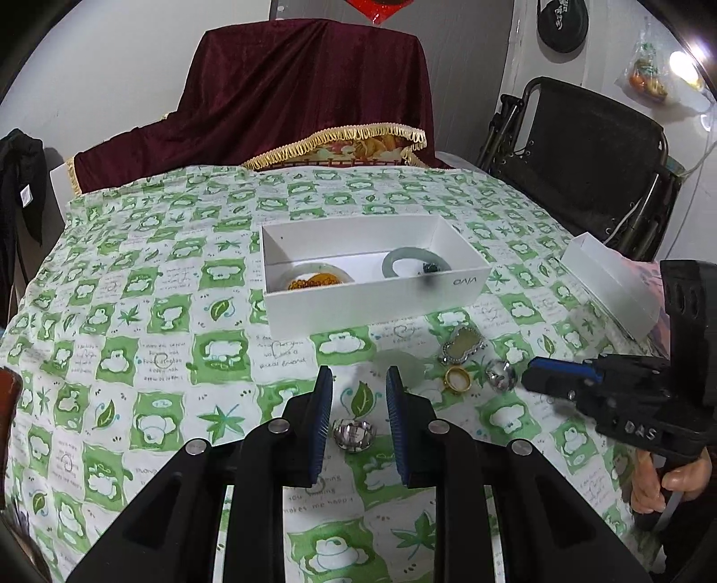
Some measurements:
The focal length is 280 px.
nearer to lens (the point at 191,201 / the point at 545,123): point at 191,201
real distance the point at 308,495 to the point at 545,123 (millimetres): 1003
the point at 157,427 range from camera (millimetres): 129
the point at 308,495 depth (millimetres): 123
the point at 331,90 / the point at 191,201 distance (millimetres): 300
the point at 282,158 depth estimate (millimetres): 443
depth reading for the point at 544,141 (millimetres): 598
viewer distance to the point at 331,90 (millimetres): 371
